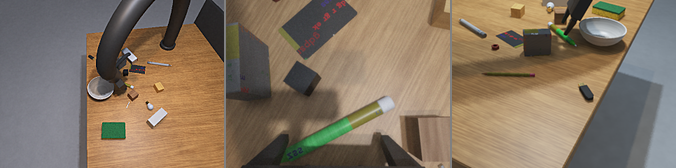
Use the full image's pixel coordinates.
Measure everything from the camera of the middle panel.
* **more remote of pixel <304, 11> and the box at pixel <246, 65>:** pixel <304, 11>
* **farther item, pixel <444, 14> vs the card at pixel <316, 25>:** the card at pixel <316, 25>
* **depth of the cube at pixel <302, 79>:** 172 mm
* **lens-to-marker at pixel <338, 129> distance:** 172 mm
* **Euclidean distance the card at pixel <316, 25> to the cube at pixel <302, 79>:** 76 mm
